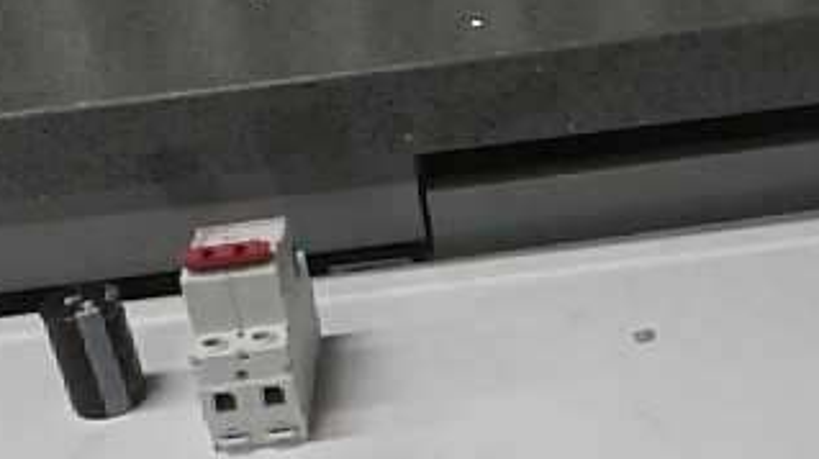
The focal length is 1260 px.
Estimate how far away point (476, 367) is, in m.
0.490
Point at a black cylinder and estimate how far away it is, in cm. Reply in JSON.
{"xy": [83, 319], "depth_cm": 47.2}
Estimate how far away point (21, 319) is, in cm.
57.7
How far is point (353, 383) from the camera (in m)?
0.492
